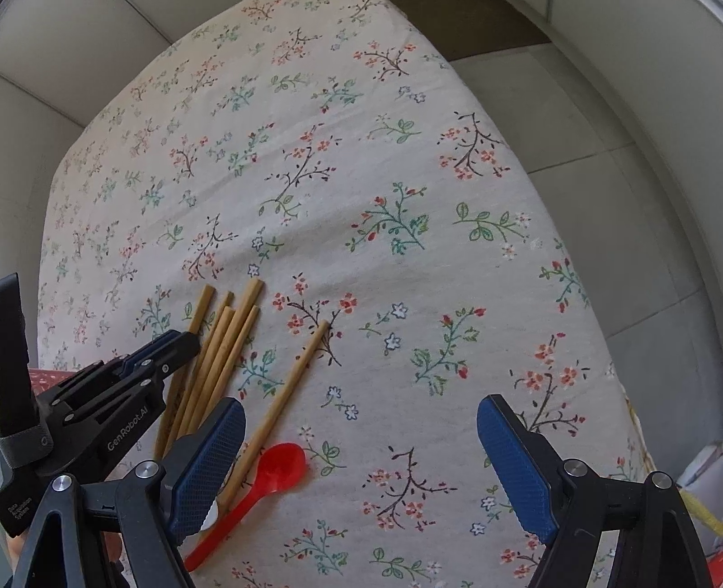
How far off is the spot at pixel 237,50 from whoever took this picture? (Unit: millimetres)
267 mm
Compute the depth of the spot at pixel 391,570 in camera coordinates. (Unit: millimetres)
159 mm
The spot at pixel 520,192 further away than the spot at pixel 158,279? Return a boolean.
false
